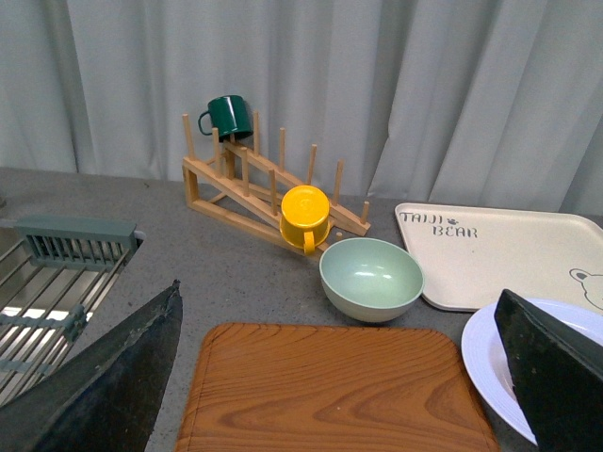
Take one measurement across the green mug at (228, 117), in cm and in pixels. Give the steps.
Real size: about 10.8 cm
Opposite edges: (197, 121), (251, 115)
Apparent size = sqrt((251 - 197)^2 + (121 - 115)^2) = 54 px
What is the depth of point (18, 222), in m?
0.630
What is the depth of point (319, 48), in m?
0.637
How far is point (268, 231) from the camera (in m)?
0.628
